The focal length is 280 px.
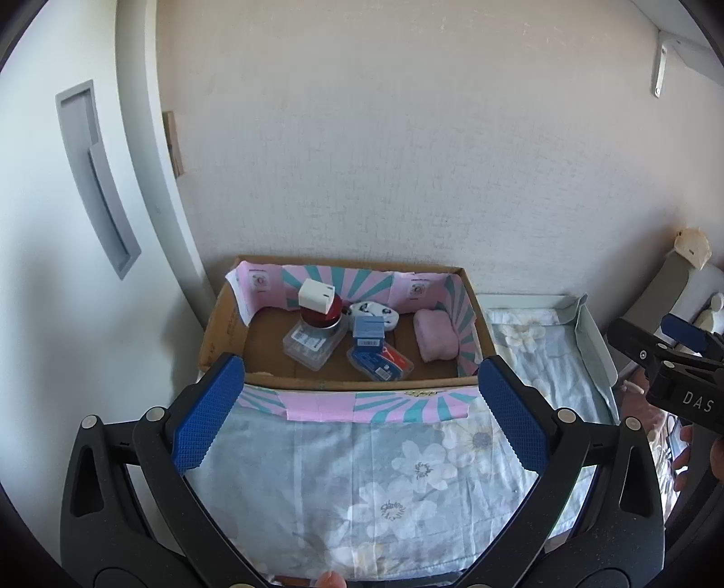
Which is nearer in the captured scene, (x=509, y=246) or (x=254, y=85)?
(x=254, y=85)

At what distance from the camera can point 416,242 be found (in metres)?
0.390

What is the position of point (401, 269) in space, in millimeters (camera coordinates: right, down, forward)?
(57, -35, 398)

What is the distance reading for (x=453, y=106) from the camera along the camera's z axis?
0.254 meters

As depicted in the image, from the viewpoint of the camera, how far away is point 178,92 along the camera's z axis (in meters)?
0.210

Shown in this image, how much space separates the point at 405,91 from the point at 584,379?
0.534 meters

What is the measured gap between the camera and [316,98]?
24.8 centimetres

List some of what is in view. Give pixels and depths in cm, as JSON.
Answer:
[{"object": "rolled pink towel", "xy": [435, 337], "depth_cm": 38.5}, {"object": "red-lidded jar", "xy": [321, 319], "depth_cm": 35.0}, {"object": "textured wall", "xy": [407, 158], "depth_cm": 30.4}, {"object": "floral cloth", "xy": [362, 475], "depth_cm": 27.4}, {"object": "small blue carton", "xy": [369, 334], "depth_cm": 36.0}, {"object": "white cube-shaped charger", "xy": [316, 296], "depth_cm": 34.0}]

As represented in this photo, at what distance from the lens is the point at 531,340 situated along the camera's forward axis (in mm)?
420

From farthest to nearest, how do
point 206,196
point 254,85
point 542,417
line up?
point 206,196 > point 254,85 > point 542,417

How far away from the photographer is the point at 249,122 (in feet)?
0.850

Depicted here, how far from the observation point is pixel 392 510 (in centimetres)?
24.5

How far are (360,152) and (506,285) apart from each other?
33.7 cm

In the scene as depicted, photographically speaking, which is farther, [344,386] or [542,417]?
[344,386]

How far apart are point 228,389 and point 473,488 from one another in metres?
0.326

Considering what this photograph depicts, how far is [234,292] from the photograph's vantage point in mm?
355

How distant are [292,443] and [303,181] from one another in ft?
1.049

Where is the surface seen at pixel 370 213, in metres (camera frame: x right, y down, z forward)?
(0.012, -0.106, 0.357)
